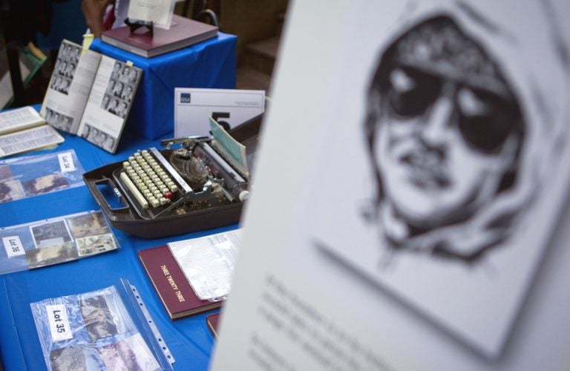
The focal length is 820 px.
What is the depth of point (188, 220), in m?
1.52
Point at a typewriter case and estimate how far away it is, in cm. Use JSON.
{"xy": [171, 222], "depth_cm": 150.6}
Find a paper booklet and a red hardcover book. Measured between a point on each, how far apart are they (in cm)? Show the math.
Paper booklet: pixel (90, 95), depth: about 185.7 cm
Red hardcover book: pixel (160, 36), depth: about 186.3 cm
Difference across the image: about 20.7 cm
Depth difference = 186.3 - 185.7 = 0.6 cm
Straight-line distance = sqrt(difference across the image^2 + depth difference^2) = sqrt(20.7^2 + 0.6^2) = 20.7 cm
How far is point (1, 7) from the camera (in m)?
2.22
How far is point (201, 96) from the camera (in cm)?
178.6
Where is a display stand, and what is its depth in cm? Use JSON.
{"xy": [174, 76], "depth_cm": 184.6}
